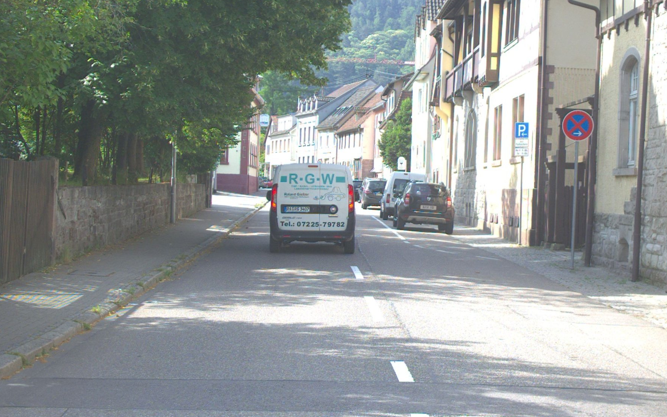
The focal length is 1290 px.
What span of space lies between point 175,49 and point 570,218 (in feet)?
40.0

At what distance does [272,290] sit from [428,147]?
6171 centimetres

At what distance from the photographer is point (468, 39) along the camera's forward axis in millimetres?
53425

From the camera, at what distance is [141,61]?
24.5m

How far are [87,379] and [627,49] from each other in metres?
17.1

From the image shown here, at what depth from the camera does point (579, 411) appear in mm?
8759

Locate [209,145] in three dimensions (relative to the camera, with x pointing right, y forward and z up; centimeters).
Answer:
(-408, 4261, 206)

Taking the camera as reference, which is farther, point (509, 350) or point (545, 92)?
point (545, 92)

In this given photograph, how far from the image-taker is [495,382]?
9.81m

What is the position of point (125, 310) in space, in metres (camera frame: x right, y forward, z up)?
(-2.32, 14.38, -1.13)

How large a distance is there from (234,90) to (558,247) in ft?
29.5

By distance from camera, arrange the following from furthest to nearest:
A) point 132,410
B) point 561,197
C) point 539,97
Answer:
point 539,97, point 561,197, point 132,410

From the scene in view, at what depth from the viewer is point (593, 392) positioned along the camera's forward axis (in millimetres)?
9527

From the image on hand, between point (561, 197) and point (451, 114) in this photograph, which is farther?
point (451, 114)

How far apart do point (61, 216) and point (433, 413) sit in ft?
37.7

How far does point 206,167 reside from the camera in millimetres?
52435

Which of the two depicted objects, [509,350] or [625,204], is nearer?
[509,350]

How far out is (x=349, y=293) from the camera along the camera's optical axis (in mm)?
16775

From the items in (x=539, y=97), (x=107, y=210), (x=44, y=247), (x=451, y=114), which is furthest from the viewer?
(x=451, y=114)

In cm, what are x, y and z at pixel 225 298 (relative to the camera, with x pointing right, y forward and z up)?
(-133, 1586, -110)

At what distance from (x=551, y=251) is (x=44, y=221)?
15.3 metres

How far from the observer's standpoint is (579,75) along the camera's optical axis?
110 feet

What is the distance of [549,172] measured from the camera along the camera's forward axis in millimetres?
33389
